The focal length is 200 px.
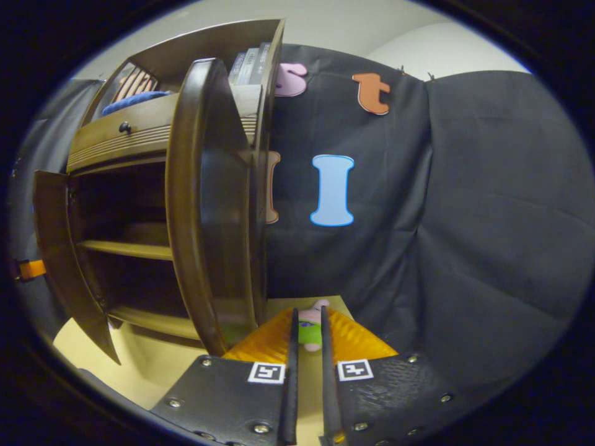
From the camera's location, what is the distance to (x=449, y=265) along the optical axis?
60.9cm

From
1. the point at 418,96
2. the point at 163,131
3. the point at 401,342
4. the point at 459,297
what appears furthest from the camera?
the point at 401,342

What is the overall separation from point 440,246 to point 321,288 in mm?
564

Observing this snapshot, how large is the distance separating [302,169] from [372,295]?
732 mm

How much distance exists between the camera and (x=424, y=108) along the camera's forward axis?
652 mm

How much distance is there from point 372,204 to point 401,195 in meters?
0.146

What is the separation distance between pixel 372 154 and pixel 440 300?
2.501 feet

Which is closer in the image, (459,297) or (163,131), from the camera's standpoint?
(163,131)

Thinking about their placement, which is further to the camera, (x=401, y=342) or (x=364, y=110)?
(x=401, y=342)

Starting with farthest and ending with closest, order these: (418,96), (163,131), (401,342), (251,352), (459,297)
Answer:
(401,342), (418,96), (459,297), (163,131), (251,352)

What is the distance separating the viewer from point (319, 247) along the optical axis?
77.5cm

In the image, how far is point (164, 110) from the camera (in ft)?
0.808

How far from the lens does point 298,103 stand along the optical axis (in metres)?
0.643

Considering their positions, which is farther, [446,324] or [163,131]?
[446,324]

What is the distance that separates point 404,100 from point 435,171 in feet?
1.396

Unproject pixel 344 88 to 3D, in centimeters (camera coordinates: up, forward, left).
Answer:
(65.4, 64.1, -19.3)

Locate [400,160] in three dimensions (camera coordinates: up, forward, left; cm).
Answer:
(30.1, 71.5, -43.0)

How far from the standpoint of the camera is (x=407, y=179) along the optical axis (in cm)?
73.7

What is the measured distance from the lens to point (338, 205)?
0.740 m

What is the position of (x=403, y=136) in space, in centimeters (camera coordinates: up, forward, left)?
(43.3, 69.9, -45.5)

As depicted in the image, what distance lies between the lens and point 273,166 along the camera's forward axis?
0.689 m

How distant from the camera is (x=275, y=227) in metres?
0.739

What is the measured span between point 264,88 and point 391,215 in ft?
2.348
